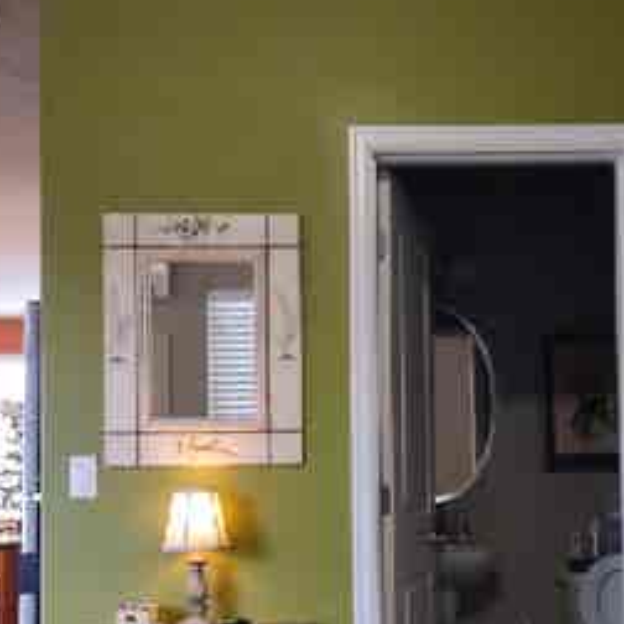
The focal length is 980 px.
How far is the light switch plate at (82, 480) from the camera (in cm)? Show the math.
Edge pixels: (82, 454), (82, 501)
Physical size ≈ 13.0 cm
Apparent size = 501 − 454 = 47 px
Distance from the camera = focal length × physical size / apparent size = 980 × 13.0 / 47 = 271.1 cm
